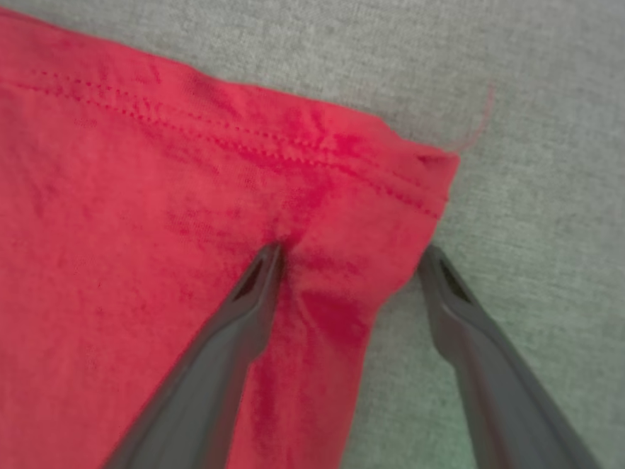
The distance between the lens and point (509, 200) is 9.6 centimeters.
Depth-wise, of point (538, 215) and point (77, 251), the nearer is point (538, 215).
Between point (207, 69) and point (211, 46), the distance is 0.8 centimeters.
